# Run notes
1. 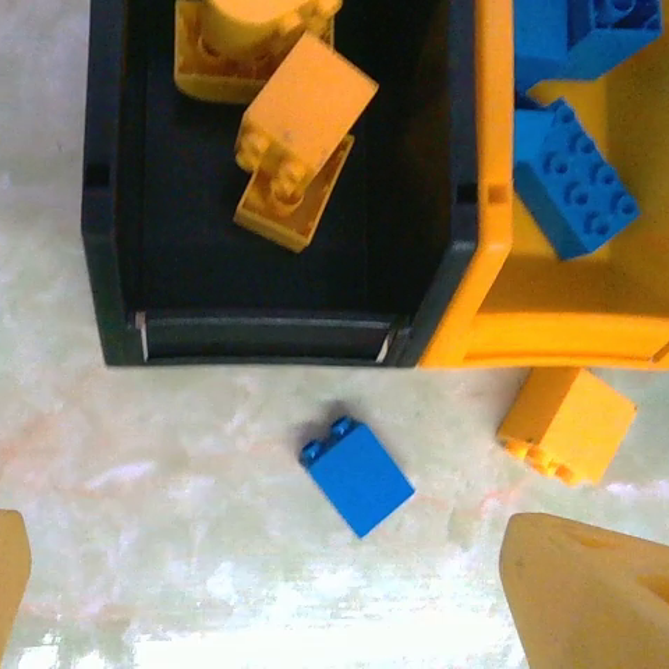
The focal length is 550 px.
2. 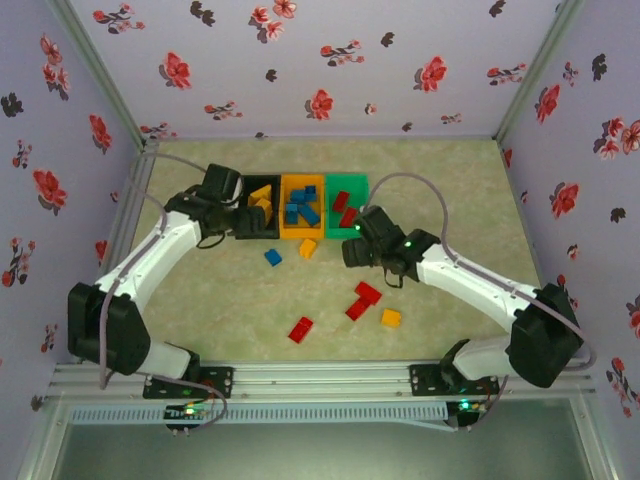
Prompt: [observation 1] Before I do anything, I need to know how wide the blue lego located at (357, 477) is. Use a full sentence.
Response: The blue lego located at (357, 477) measures 0.042 m across.

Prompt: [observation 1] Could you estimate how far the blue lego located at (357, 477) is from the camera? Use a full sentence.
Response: The depth of the blue lego located at (357, 477) is 0.228 m.

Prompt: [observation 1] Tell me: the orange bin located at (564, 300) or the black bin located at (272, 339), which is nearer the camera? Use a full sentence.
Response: Between the orange bin located at (564, 300) and the black bin located at (272, 339), the one closer to the camera is the black bin.

